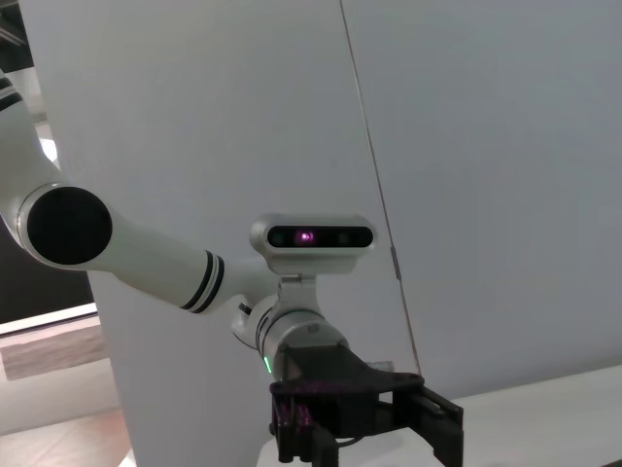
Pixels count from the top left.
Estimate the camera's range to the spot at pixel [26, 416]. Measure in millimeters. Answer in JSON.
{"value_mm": 2383}
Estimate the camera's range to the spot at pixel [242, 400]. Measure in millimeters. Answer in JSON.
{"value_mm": 789}
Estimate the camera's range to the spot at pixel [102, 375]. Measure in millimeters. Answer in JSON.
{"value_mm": 2394}
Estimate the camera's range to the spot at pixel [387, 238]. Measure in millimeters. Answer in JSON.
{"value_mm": 770}
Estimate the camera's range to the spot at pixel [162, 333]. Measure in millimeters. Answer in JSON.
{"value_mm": 785}
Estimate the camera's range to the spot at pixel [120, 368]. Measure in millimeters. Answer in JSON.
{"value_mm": 790}
